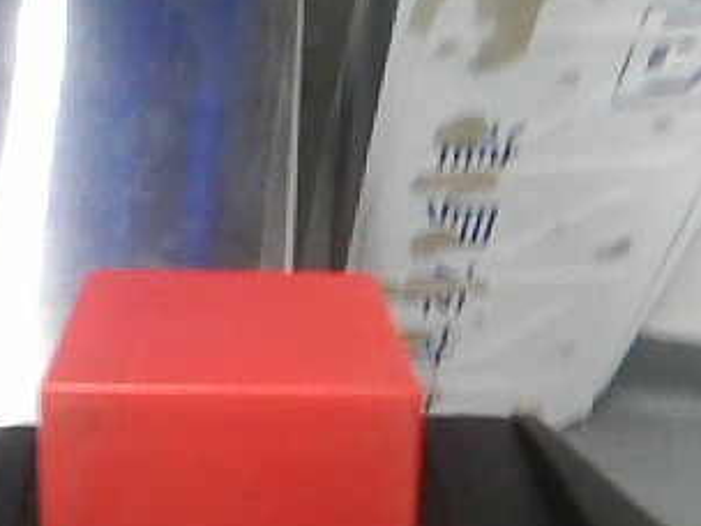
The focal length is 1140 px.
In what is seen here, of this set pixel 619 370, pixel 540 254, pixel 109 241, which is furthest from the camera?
pixel 619 370

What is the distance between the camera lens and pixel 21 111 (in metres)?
0.38

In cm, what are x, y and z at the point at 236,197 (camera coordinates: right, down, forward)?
(-3.7, -2.1, 36.6)

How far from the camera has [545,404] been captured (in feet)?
3.82

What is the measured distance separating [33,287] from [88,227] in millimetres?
28

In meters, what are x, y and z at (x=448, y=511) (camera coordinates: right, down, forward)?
(0.008, 0.021, 0.101)

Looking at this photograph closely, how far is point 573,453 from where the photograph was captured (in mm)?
106

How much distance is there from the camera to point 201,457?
9.9cm

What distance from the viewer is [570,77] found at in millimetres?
859

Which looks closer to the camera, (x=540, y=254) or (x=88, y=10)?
(x=88, y=10)

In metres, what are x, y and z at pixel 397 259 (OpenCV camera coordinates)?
(0.039, -0.004, 0.964)

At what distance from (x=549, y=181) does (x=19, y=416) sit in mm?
679

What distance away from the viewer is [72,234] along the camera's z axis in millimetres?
346

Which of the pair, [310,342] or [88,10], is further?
[88,10]

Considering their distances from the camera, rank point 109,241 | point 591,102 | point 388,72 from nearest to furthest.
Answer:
1. point 109,241
2. point 388,72
3. point 591,102

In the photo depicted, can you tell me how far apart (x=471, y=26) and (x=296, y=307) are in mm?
711

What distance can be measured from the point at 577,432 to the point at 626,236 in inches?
11.85

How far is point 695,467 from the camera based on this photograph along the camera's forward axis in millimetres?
1216

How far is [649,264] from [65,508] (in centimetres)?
97.5

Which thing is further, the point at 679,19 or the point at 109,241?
the point at 679,19

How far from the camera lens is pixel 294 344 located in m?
0.11

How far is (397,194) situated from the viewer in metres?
0.91

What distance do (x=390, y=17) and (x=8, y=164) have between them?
484 mm
